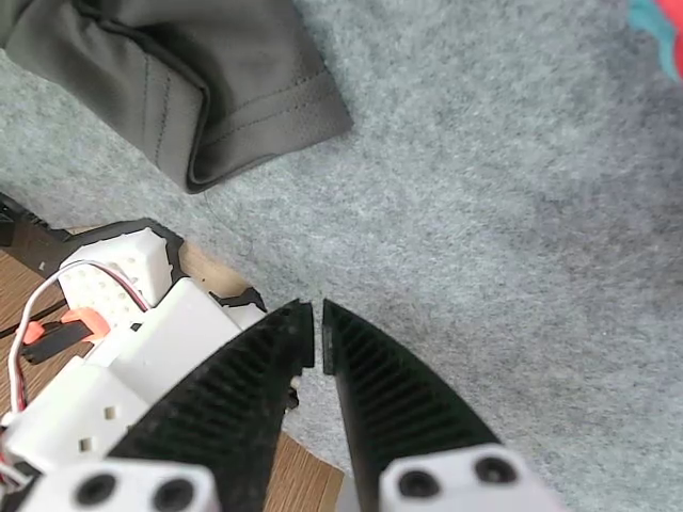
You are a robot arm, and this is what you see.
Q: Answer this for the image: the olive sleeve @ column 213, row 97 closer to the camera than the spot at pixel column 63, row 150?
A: Yes
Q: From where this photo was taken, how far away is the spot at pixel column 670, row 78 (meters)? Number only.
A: 0.119
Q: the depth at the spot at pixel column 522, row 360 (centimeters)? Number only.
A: 18.7
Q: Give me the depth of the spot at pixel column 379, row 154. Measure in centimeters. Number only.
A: 15.4
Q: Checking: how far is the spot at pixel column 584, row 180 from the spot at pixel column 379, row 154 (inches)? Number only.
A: 2.4
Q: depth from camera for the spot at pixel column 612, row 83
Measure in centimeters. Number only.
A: 12.4
